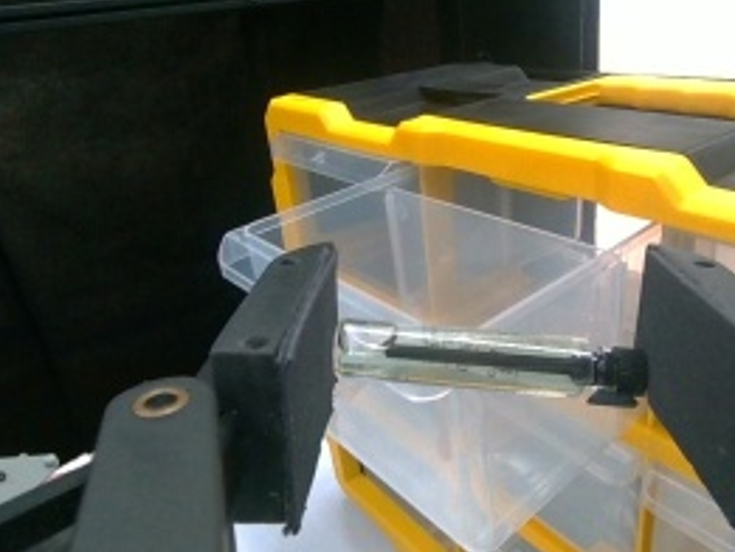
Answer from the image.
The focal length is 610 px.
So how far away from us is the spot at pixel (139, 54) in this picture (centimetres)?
I'd say 115.6 centimetres.
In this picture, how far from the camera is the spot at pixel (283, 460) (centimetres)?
Roughly 7.4 centimetres.
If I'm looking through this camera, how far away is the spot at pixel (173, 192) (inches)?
Close to 49.8 inches.
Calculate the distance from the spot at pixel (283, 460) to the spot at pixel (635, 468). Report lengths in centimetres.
Approximately 19.4 centimetres.
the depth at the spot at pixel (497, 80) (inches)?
Roughly 13.8 inches.
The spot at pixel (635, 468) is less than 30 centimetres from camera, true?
yes
